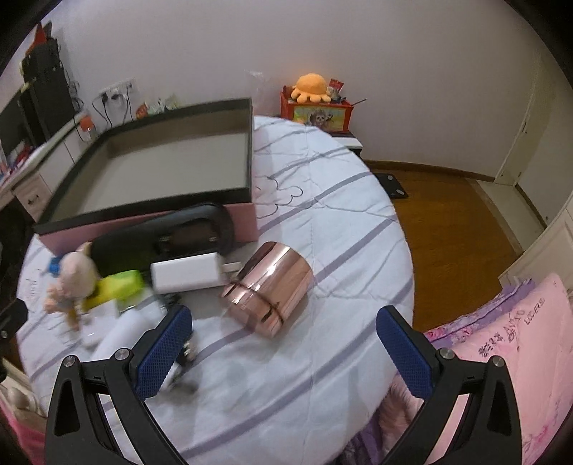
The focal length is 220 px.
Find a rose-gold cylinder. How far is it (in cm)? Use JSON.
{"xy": [270, 288], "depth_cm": 13.1}
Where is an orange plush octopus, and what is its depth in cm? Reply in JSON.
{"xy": [309, 87], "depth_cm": 81.6}
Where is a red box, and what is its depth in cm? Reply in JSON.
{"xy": [318, 114], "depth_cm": 89.4}
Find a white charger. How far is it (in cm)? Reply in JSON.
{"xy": [188, 275], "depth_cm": 14.1}
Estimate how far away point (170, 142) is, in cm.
30.7
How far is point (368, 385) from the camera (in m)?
0.124
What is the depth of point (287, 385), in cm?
12.6
